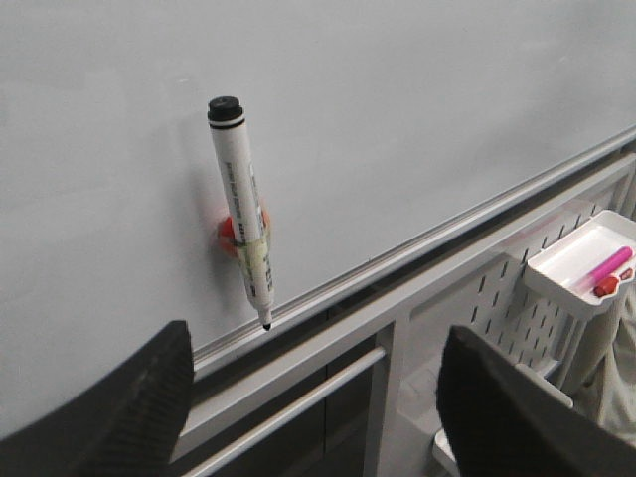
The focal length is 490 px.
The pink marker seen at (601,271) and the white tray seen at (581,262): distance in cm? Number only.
2.3

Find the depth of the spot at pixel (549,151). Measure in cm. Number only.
47.0

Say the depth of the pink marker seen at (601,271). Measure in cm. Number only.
58.1

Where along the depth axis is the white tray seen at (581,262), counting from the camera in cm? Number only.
59.5

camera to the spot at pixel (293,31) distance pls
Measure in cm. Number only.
23.0

